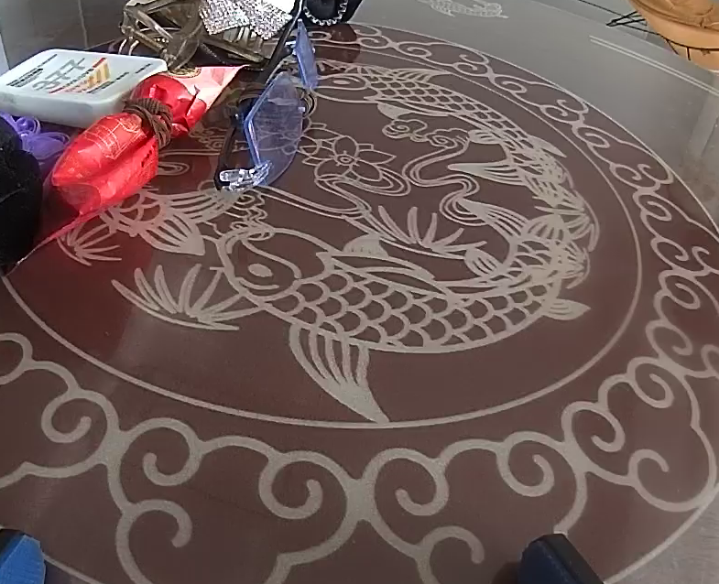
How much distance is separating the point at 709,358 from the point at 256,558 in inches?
6.12

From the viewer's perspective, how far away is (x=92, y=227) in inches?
6.70

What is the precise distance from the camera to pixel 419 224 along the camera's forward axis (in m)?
0.19

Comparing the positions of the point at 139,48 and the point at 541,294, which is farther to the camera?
the point at 139,48

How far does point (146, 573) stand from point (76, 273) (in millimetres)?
96

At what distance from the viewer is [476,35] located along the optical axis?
0.34 meters

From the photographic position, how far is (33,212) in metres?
0.14

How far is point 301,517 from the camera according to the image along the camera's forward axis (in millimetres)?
112

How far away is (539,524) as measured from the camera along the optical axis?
0.12m

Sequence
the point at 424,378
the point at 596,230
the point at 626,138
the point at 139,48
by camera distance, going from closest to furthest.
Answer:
the point at 424,378 → the point at 596,230 → the point at 139,48 → the point at 626,138

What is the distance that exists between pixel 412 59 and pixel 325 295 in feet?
0.63

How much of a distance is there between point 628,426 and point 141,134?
0.18 meters

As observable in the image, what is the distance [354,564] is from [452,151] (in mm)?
167

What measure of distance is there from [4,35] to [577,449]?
0.42 m

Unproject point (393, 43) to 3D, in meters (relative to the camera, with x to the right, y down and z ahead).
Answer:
(0.023, -0.145, 0.308)

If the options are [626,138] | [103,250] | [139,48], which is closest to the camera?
[103,250]

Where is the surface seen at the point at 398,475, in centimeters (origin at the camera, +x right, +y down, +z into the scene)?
(0.9, 4.1, 12.2)

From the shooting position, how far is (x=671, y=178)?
9.68 inches

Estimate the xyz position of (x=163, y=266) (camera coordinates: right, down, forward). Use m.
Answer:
(-0.057, -0.008, 0.160)

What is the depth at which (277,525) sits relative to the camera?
0.363ft

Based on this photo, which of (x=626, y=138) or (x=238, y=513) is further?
(x=626, y=138)

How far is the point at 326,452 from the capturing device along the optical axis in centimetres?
12.4

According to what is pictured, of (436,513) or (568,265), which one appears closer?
(436,513)
